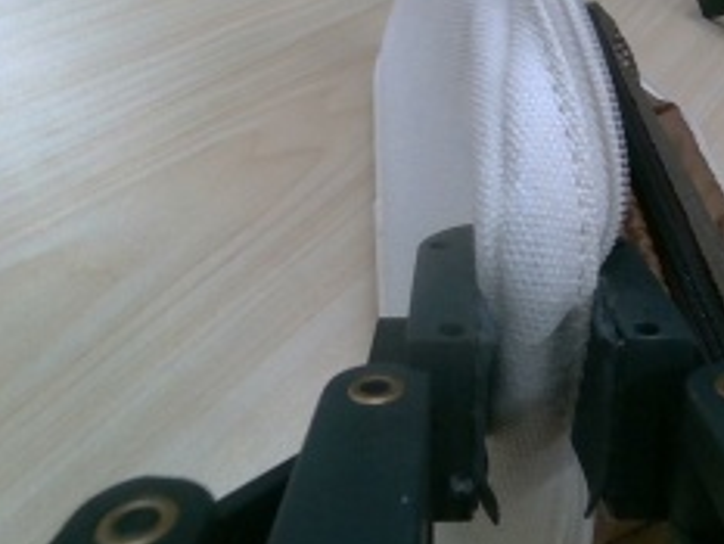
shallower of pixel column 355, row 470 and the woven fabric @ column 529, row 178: Pixel column 355, row 470.
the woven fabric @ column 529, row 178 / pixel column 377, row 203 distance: 13.5 centimetres.
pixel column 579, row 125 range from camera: 8.9 centimetres.
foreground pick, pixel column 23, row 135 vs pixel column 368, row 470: Pixel column 368, row 470.
